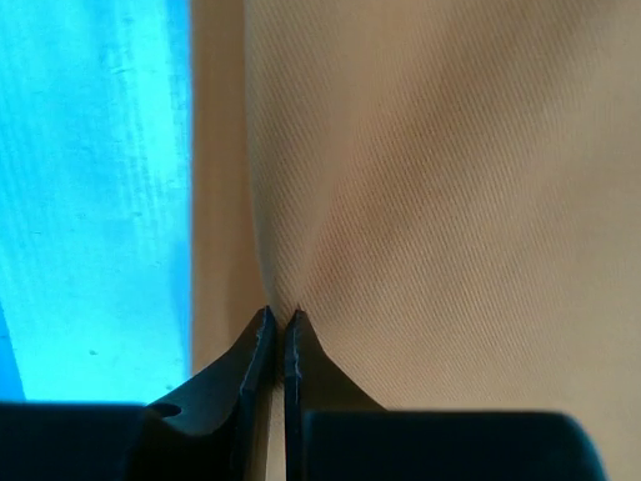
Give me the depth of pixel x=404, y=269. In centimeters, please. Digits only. 16.8
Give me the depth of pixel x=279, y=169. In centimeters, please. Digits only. 13.5
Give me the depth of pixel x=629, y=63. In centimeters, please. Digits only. 16.6
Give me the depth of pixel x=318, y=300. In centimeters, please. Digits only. 15.6
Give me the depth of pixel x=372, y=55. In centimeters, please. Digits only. 14.6
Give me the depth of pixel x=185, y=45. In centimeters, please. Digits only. 16.3
